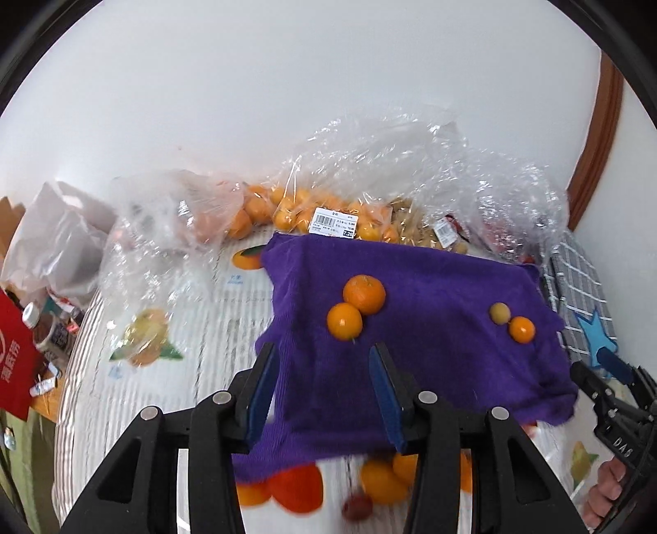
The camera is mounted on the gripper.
What's the 3D distance pixel (x=468, y=194) to pixel (x=293, y=409)?
(a) 14.4 inches
(b) 26.4 inches
=> (a) 14.4 inches
How far is pixel (x=407, y=112) from where the picture was taken?
(a) 55.5 inches
(b) 25.8 inches
(c) 5.6 inches
(d) 12.0 inches
=> (d) 12.0 inches
What's the depth to pixel (x=276, y=81)?
(a) 4.8 inches
(b) 46.5 inches
(c) 21.8 inches
(d) 10.2 inches
=> (d) 10.2 inches
From this vantage point, how far off is pixel (x=468, y=194)?
(a) 12.7 inches
(b) 6.8 inches
=> (a) 12.7 inches
Pixel (x=242, y=394) and pixel (x=380, y=201): which one is nearer to the camera?
(a) pixel (x=380, y=201)
(b) pixel (x=242, y=394)
=> (b) pixel (x=242, y=394)
